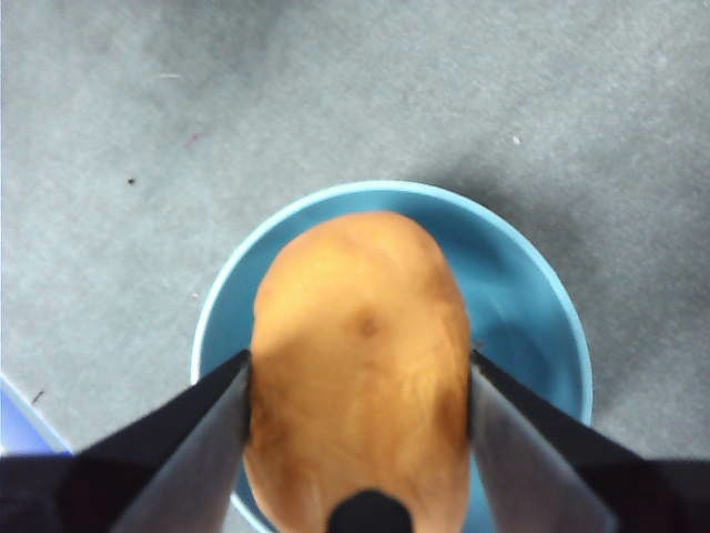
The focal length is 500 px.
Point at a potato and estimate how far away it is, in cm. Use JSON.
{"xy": [361, 339], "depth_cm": 10.4}
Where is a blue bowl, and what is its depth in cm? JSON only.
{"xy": [526, 322], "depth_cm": 17.4}
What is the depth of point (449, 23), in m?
0.202
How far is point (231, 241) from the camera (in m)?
0.217
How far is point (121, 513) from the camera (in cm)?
6.7
